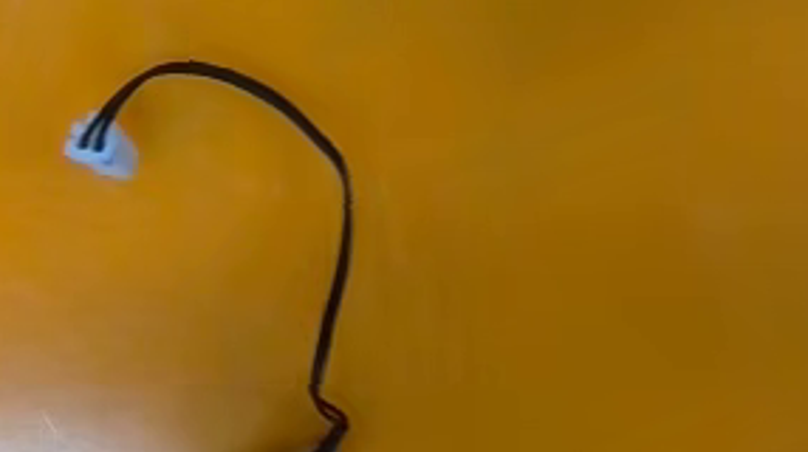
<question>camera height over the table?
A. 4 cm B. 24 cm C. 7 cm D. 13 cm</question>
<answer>D</answer>
